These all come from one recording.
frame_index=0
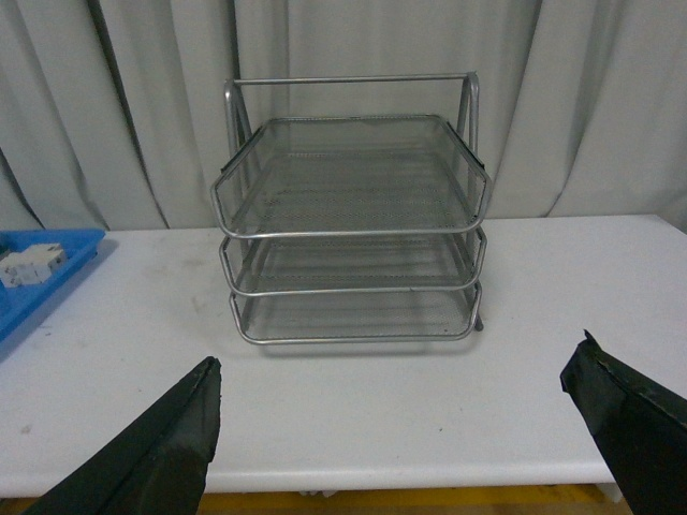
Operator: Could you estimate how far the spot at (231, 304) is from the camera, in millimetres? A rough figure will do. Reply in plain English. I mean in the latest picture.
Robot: 437 mm.
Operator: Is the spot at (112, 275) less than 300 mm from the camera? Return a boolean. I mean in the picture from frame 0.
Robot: False
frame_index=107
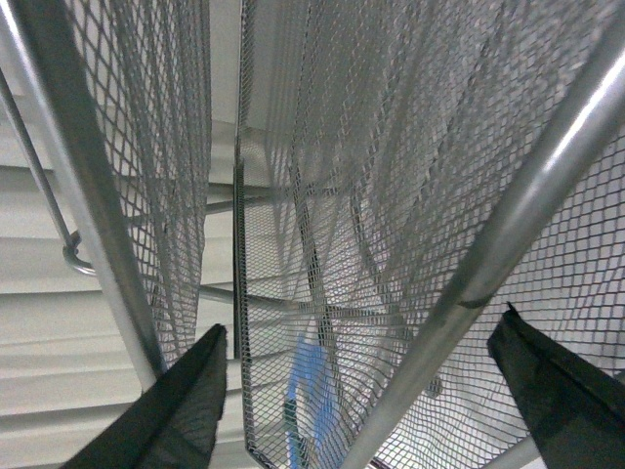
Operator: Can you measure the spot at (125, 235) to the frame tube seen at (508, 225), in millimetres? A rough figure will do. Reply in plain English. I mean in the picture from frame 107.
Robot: approx 68 mm
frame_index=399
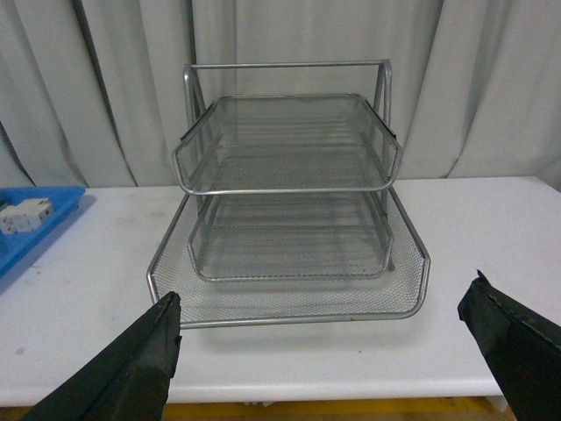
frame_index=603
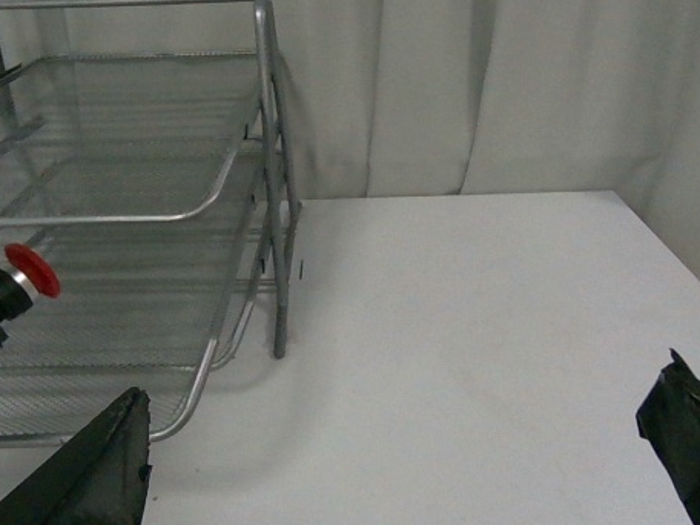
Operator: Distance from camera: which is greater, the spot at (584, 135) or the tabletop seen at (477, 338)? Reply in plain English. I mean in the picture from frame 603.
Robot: The spot at (584, 135), by depth.
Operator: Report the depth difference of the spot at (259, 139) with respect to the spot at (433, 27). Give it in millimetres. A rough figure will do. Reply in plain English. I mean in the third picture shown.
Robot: 118 mm behind.
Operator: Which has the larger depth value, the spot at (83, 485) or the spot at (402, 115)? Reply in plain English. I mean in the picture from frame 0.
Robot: the spot at (402, 115)
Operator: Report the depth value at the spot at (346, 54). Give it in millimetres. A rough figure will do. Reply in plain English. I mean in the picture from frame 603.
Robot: About 641 mm.
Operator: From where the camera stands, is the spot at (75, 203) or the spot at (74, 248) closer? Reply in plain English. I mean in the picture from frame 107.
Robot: The spot at (75, 203) is the nearer one.
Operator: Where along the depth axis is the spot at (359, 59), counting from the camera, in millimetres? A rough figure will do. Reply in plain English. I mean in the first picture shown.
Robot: The spot at (359, 59) sits about 593 mm away.
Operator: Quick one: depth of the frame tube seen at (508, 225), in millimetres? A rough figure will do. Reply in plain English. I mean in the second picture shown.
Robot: The camera is 68 mm from the frame tube seen at (508, 225).
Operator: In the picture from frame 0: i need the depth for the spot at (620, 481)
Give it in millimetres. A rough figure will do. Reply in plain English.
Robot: I'd estimate 85 mm.
